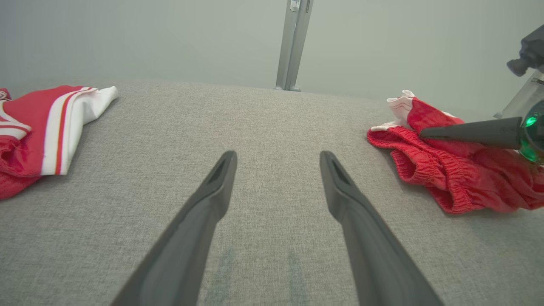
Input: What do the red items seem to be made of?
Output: Fabric
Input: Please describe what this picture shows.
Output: Two dark gripper fingers point over a gray surface with crumpled red and white fabric on the left and right, and another dark gripper with a green light touches the fabric on the right.
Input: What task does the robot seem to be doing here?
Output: It seems to be handling red and white clothing on a flat gray surface.
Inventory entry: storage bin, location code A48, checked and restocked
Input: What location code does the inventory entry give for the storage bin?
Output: A48
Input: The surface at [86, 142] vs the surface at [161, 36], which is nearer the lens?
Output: The surface at [86, 142].
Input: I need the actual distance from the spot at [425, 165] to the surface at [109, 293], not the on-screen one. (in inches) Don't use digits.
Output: Eleven inches.
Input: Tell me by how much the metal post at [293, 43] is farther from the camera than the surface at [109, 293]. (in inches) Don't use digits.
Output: Twenty inches.
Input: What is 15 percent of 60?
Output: 9
